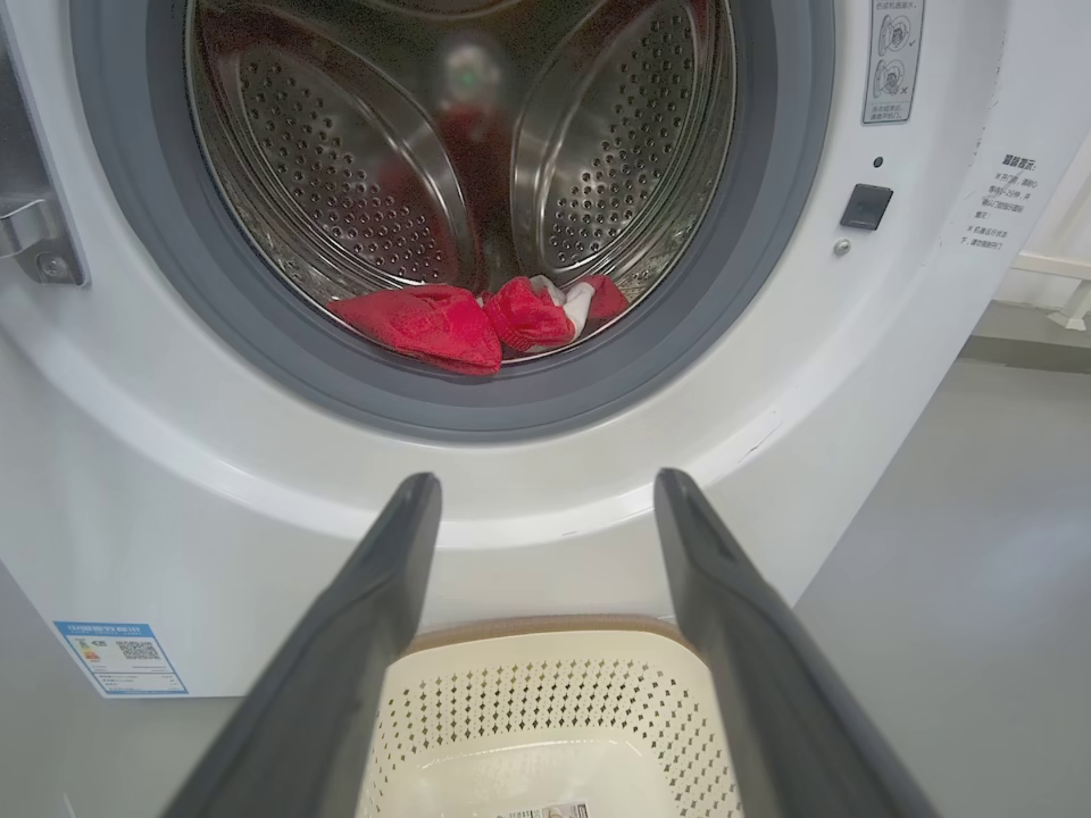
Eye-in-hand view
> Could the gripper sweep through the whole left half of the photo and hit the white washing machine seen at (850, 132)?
no
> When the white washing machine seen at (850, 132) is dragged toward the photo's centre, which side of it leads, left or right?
left
